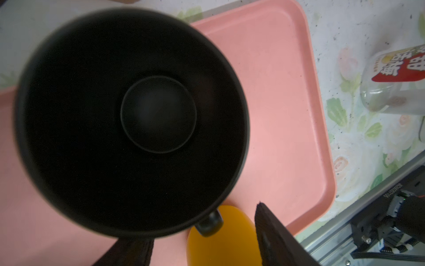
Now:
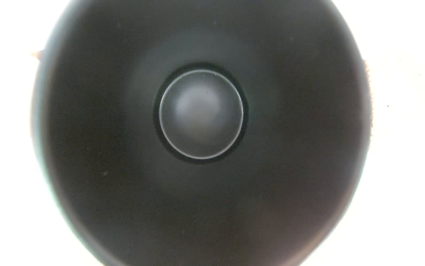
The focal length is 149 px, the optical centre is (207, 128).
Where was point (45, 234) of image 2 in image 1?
out of view
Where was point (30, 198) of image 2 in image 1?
out of view
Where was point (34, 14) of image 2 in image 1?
out of view
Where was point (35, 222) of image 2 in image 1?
out of view
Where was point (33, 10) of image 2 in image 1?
out of view
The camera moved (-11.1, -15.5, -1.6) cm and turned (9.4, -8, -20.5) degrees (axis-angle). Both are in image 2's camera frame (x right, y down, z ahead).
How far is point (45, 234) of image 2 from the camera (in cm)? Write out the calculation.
Match in image 1: out of view, so can't triangulate
Depth by eye ~ 15.3 cm
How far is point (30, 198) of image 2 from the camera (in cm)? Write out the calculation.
Match in image 1: out of view, so can't triangulate
Depth by eye ~ 15.0 cm
